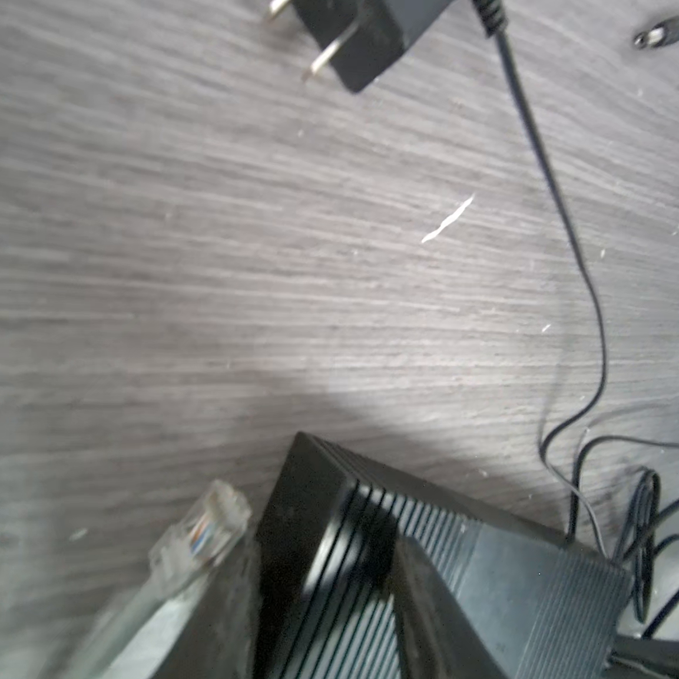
What is the distance between the camera and the adapter?
A. 0.09m B. 0.18m
A
left or right for the adapter
A. left B. right
B
Find the gripper-frame vertical offset from the pointing axis to the adapter.
A. 0.10m up B. 0.10m down
A
